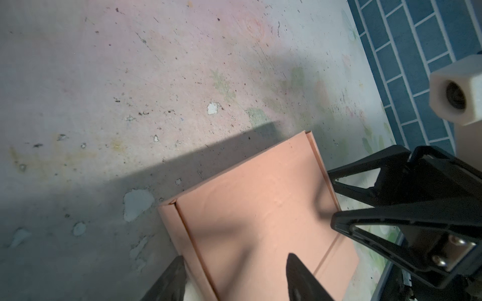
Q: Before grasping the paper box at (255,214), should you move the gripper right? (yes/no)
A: Yes.
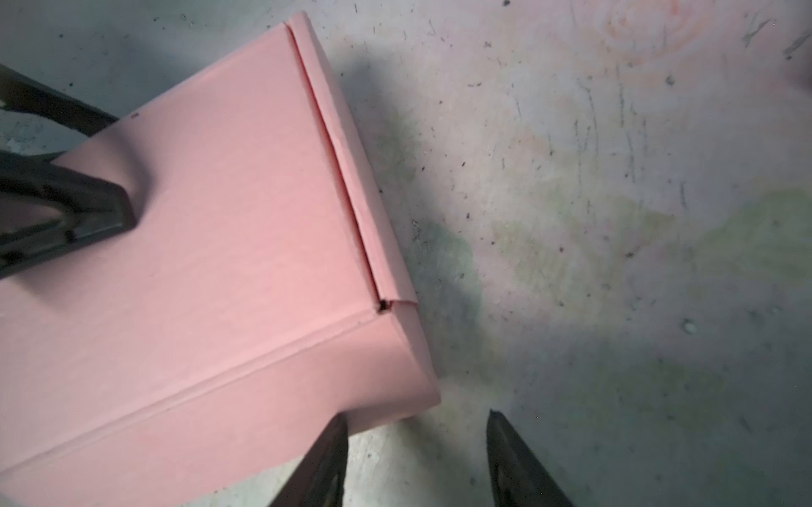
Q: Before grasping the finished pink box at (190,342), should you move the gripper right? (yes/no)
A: No.
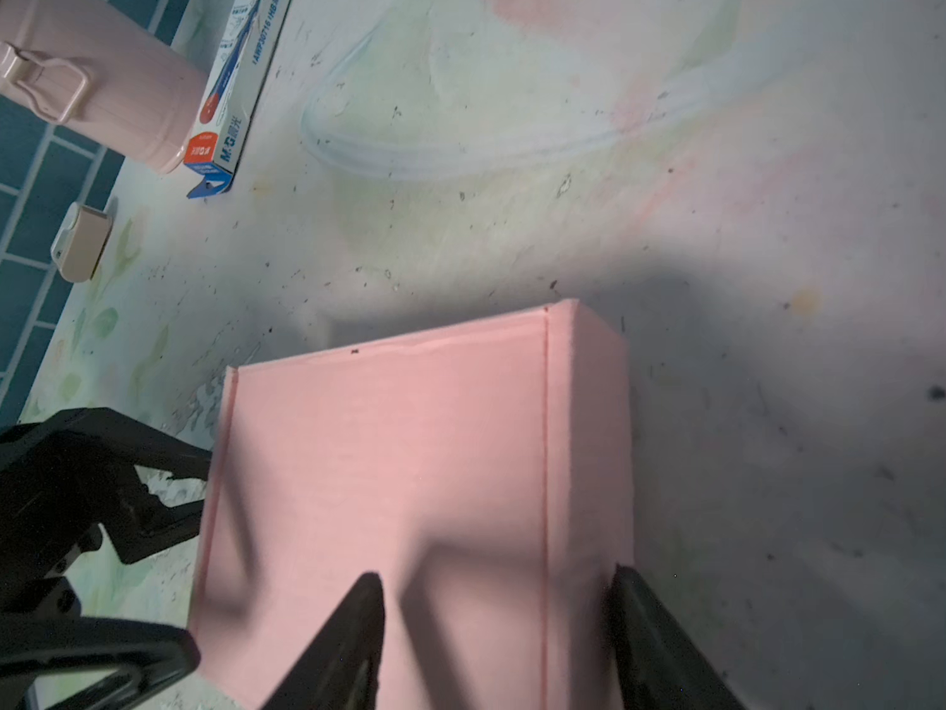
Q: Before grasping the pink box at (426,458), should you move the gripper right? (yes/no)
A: No.
